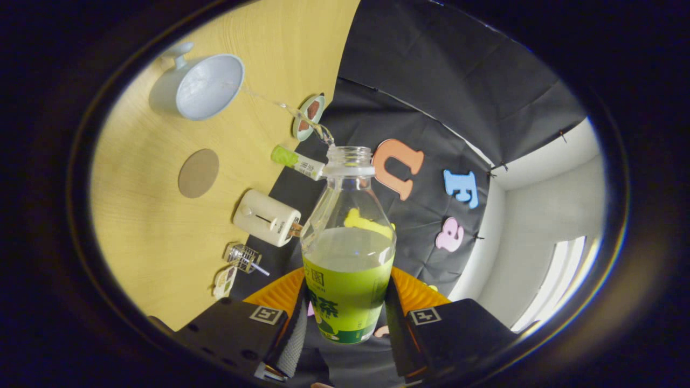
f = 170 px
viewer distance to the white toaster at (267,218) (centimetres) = 46.9
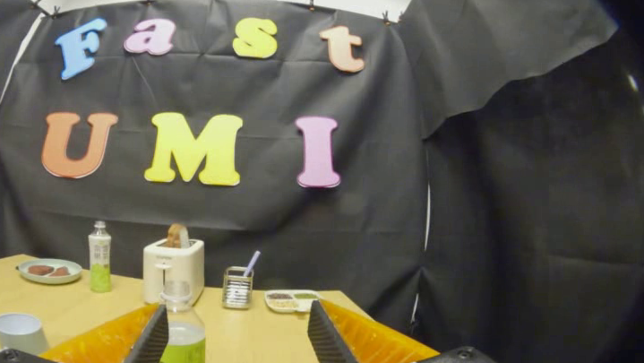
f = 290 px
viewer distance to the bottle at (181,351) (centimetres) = 21.0
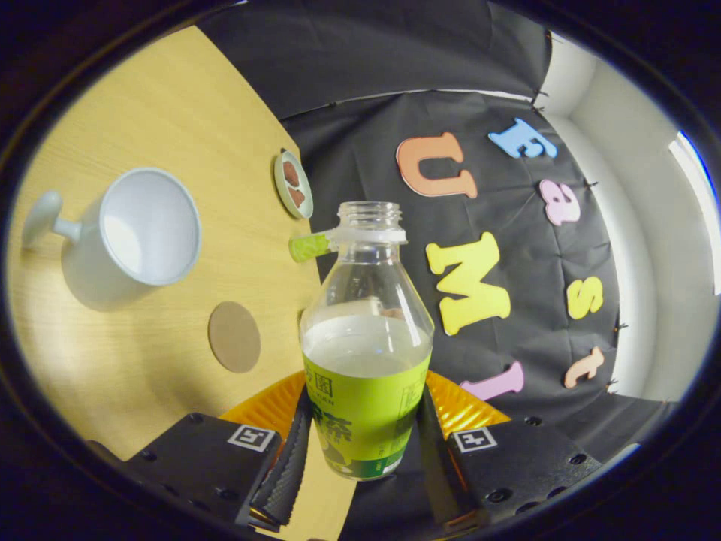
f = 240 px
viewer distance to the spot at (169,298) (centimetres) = 19.8
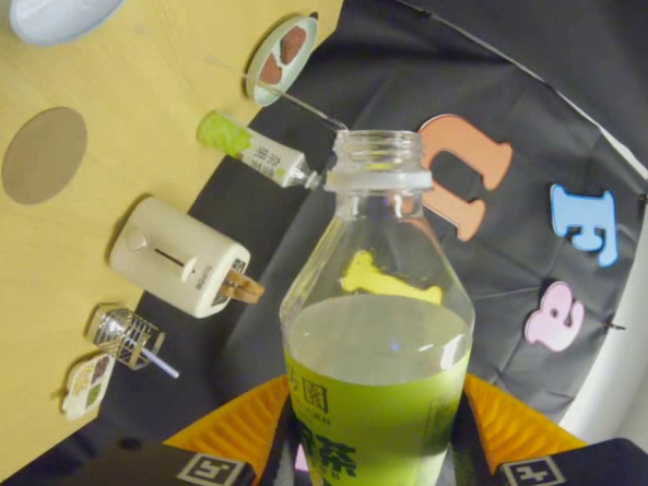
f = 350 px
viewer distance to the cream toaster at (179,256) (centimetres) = 47.1
